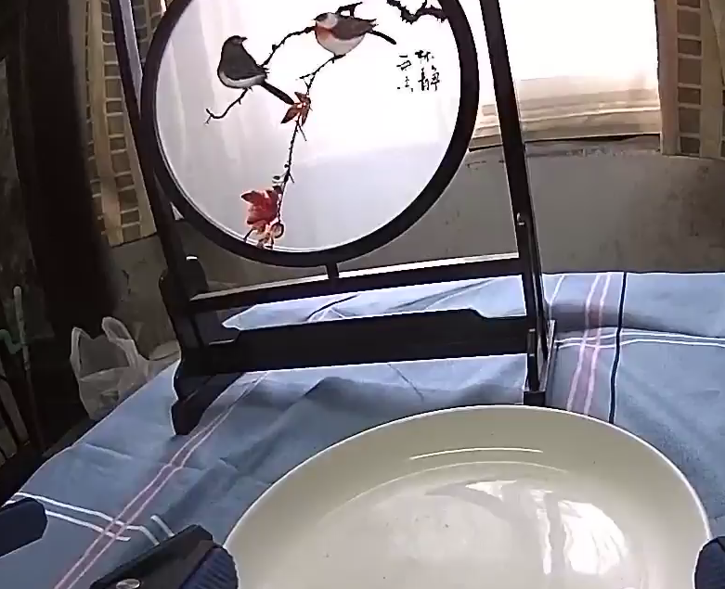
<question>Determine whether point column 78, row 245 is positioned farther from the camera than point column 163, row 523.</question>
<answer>Yes.</answer>
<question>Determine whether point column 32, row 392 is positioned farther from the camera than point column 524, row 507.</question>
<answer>Yes.</answer>
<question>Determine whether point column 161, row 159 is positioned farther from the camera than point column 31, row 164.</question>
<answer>No.</answer>
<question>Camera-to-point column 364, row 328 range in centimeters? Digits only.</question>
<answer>50.8</answer>
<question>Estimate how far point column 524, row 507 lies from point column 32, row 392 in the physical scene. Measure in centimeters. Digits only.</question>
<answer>175.7</answer>
